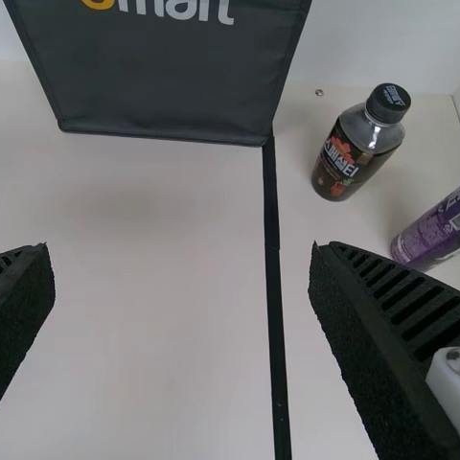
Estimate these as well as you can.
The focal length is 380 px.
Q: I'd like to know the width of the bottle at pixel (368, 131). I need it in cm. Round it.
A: 7 centimetres, roughly.
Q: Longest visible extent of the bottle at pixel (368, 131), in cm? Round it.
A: Estimated 16 centimetres.
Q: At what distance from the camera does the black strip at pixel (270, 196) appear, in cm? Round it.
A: The camera is 51 centimetres from the black strip at pixel (270, 196).
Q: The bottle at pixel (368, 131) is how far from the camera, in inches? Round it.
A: Close to 16 inches.
